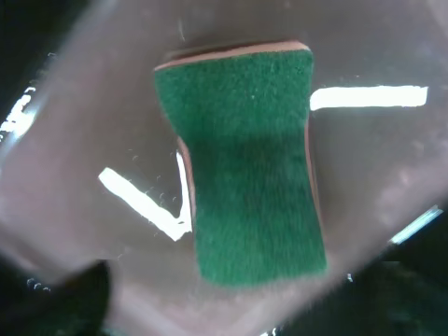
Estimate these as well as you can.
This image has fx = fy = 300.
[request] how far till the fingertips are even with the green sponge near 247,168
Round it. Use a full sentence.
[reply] Along where the gripper points, the separation between its tips and the green sponge near 247,168 is 3 cm.
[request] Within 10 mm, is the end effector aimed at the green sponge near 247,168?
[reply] no
